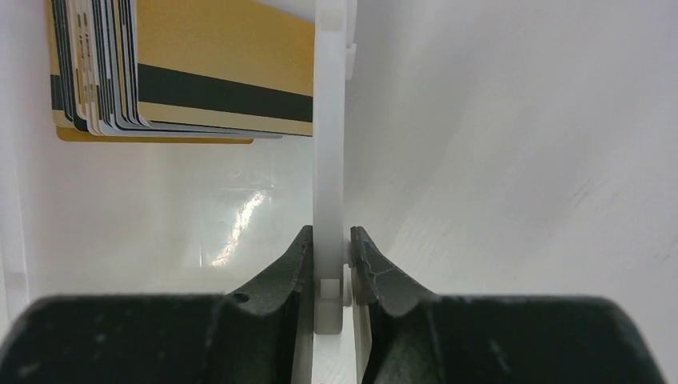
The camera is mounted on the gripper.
| measured depth of pixel (543, 194) | 23.3 cm |
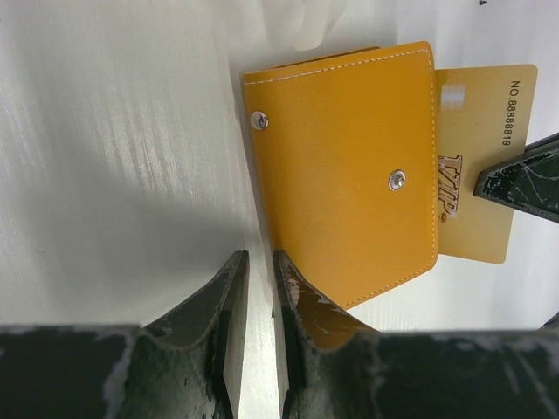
| measured depth of pixel (180, 173) | 12.8 cm |
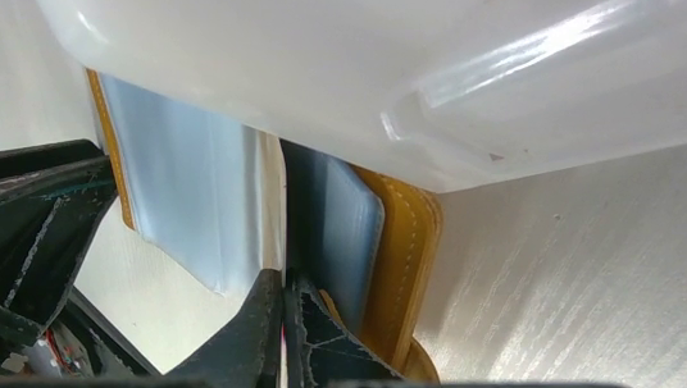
| measured depth of pixel (135, 220) | 22.6 cm |
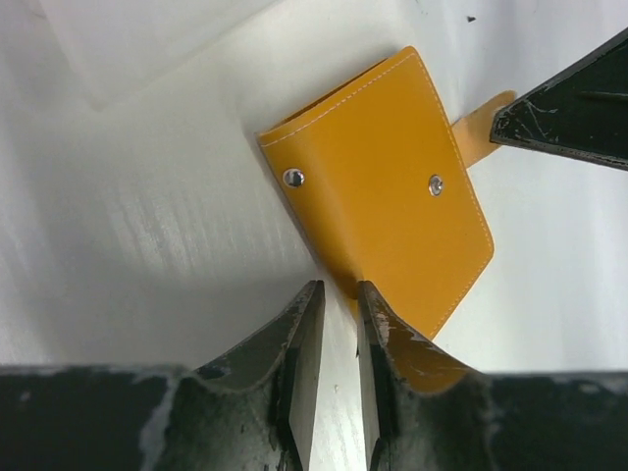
| measured depth of pixel (147, 441) | 3.1 cm |
